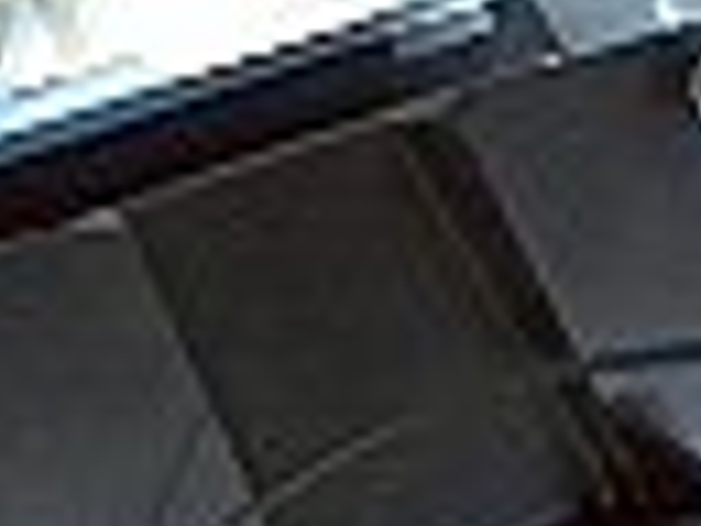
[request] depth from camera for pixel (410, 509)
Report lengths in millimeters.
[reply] 485mm
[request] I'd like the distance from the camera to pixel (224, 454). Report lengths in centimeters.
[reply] 43.6cm
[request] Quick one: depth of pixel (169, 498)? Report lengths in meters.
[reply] 0.420m
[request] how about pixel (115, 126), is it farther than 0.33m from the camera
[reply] yes
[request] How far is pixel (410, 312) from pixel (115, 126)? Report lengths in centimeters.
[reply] 31.8cm
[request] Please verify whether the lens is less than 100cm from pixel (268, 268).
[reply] yes
